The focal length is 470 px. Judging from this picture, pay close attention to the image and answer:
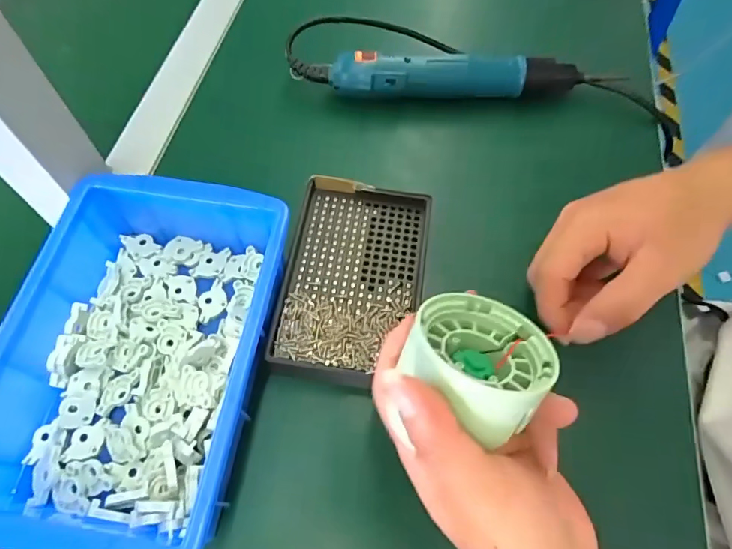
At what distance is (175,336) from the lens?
29.2 cm

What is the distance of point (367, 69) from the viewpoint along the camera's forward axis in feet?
1.258

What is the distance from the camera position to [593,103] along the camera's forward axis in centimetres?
42.1

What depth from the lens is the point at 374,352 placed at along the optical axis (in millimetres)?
283

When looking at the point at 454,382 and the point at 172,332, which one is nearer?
the point at 454,382

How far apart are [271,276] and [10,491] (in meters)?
0.183

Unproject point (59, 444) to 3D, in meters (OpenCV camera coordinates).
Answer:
(-0.174, 0.096, 0.261)

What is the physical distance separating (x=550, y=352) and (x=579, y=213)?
9.9 cm

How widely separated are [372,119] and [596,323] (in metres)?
0.253

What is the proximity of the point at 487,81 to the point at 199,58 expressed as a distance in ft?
1.224

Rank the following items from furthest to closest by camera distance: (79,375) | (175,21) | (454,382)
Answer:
(175,21)
(79,375)
(454,382)

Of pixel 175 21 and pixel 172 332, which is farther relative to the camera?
pixel 175 21

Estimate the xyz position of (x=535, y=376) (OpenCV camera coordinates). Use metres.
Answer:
(0.074, 0.044, 0.208)

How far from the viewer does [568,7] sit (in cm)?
74.0

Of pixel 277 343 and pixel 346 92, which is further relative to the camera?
pixel 346 92

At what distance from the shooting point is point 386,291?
31.3 cm

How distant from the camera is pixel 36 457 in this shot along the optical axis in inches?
10.26

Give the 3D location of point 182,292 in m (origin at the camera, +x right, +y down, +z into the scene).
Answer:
(-0.123, 0.012, 0.313)

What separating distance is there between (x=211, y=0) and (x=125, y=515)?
1.789 ft

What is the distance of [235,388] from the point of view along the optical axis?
0.855ft

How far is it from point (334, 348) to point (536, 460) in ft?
0.405

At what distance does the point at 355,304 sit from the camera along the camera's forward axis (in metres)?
0.309

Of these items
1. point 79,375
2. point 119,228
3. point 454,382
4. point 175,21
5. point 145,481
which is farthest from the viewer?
point 175,21
